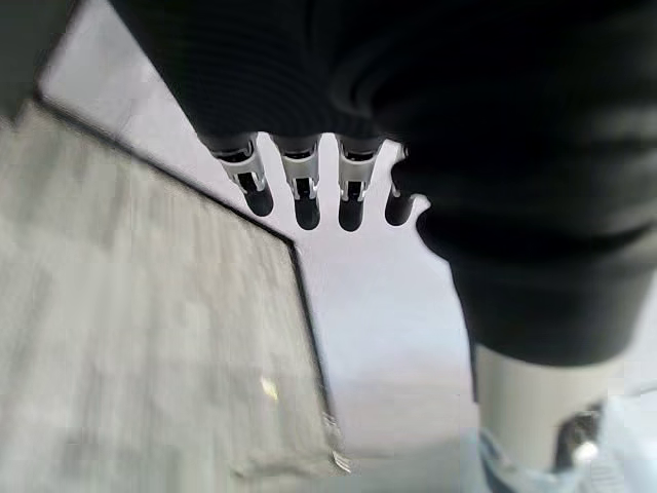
the point at <197, 34> depth (millimetres) = 59
the point at <585, 382> z-depth (millimetres) = 70
proximity winner the point at <177, 310> vs the point at <140, 407> = point at <140, 407>
deeper of the point at <458, 174> and the point at <235, 364> = point at <235, 364>
estimated depth of the point at <221, 279> (millimetres) = 1003
straight-line distance the point at <177, 310> to the point at <221, 279> (millimetres) = 205
